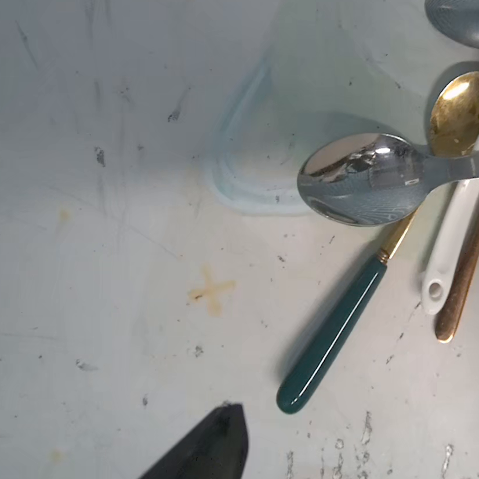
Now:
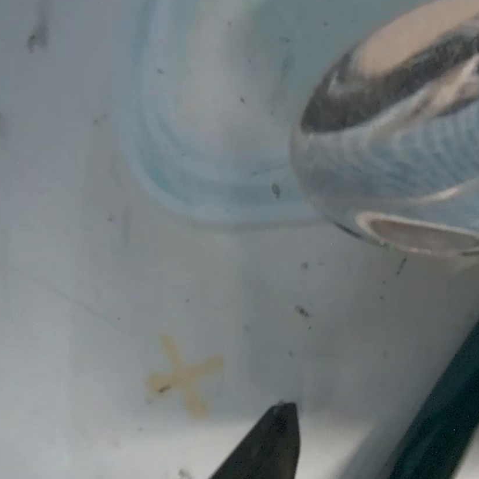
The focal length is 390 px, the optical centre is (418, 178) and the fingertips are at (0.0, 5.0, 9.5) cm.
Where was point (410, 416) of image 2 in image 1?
[325, 313]
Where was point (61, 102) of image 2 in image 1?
[177, 146]
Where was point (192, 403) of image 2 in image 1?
[212, 306]
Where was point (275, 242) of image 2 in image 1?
[273, 223]
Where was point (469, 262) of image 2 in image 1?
[361, 239]
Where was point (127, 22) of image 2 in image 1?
[220, 116]
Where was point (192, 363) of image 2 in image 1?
[218, 283]
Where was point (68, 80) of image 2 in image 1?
[183, 137]
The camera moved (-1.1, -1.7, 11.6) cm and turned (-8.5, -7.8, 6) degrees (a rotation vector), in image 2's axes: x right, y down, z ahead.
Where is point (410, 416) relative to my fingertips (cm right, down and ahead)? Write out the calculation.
Match in image 1: (325, 313)
Lens distortion: small
With the camera's turn undone = (325, 313) rotated by (8.5, 7.8, -6) degrees = (393, 255)
Disparity in y = 255 - 416 = -161 px
Pixels from centre = 255 - 178 = 77 px
Depth = (focal length * move down - pixels from centre * move ahead) / disparity = (390 * (-1.7) - 77 * 11.6) / (-161) = (-663 - 893.2) / (-161) = -1556.2 / (-161) = 9.7 cm
Right of the camera: about -0.2 cm
Down from the camera: about 5.5 cm
From the fingertips = (right, down, depth) - fingertips = (-0.2, 5.5, 9.7) - (0.0, 5.0, 9.5) = (-0.2, 0.5, 0.2) cm
Between the fingers? yes
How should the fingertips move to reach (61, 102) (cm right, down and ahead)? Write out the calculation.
Match in image 1: (177, 146)
Lens distortion: small
With the camera's turn undone = (177, 146) rotated by (8.5, 7.8, -6) degrees = (237, 113)
Disparity in x = 237 - 61 = 176 px
Pixels from centre = 237 - 418 = -181 px
Depth = (focal length * move right - pixels from centre * move ahead) / disparity = (390 * (-1.1) - (-181) * 11.6) / 176 = (-429 - (-2099.6)) / 176 = 1670.6 / 176 = 9.5 cm
Right of the camera: about -8.7 cm
Down from the camera: about -1.7 cm
From the fingertips = (right, down, depth) - fingertips = (-8.7, -1.7, 9.5) - (0.0, 5.0, 9.5) = (-8.7, -6.7, 0.0) cm
Between the fingers? no
